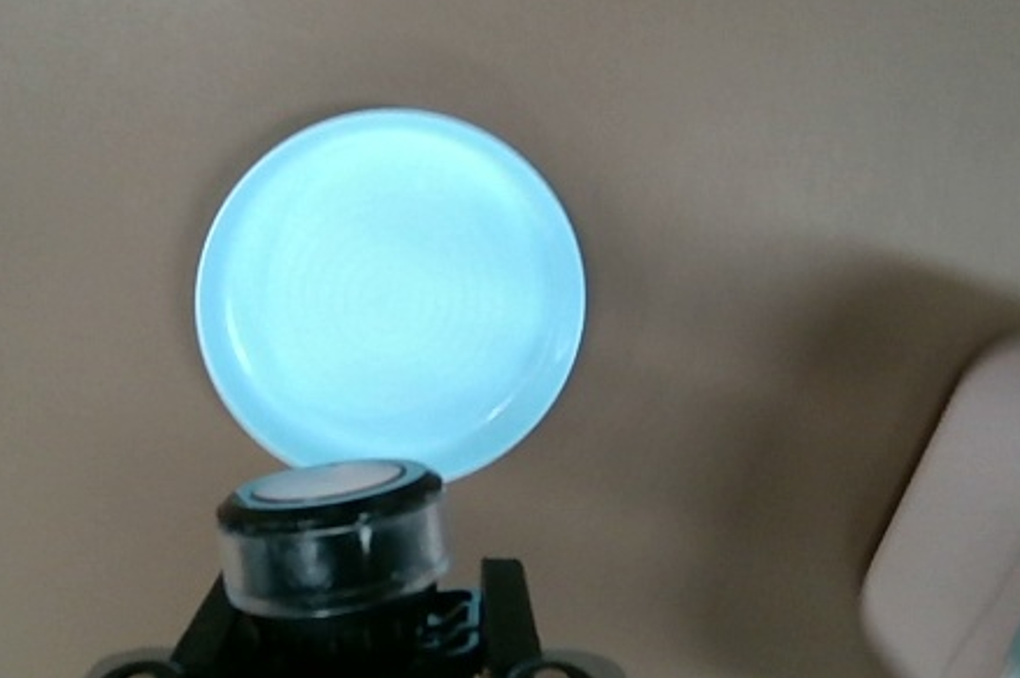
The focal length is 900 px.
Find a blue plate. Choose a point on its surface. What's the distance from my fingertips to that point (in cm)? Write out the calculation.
Where the fingertips would meet: at (369, 640), depth ≈ 16.4 cm
Blue plate: at (389, 279), depth ≈ 44.4 cm
Ahead = object depth - fingertip depth = 44.4 - 16.4 = 28.0 cm
Right of the fingertips ≈ -0.8 cm
Down from the fingertips ≈ -7.2 cm
Distance = √(ahead² + right² + down²) = √(28.0² + (-0.8)² + (-7.2)²) = 28.9 cm
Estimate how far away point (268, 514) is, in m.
0.13
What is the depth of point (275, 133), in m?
0.43
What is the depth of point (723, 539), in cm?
49.5
